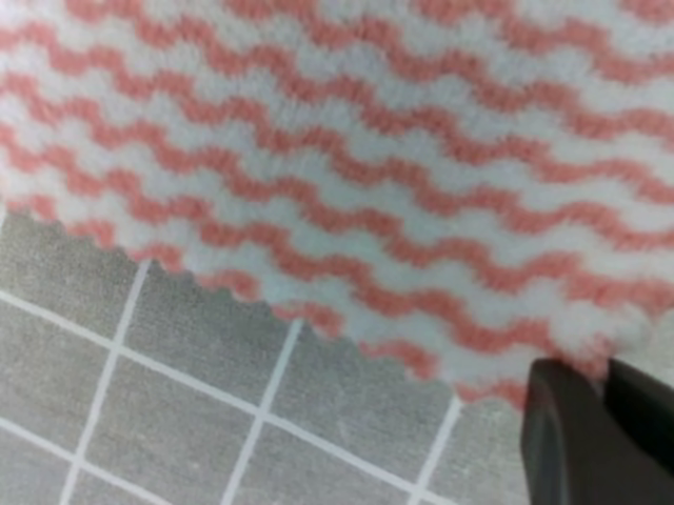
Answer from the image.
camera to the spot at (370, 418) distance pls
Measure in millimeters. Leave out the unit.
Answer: 176
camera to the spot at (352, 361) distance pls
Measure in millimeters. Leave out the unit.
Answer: 175
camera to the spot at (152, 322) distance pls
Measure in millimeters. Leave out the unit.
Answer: 187
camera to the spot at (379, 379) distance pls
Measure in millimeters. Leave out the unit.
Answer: 174
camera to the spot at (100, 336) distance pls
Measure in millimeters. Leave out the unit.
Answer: 191
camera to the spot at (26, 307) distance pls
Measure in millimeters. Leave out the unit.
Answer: 195
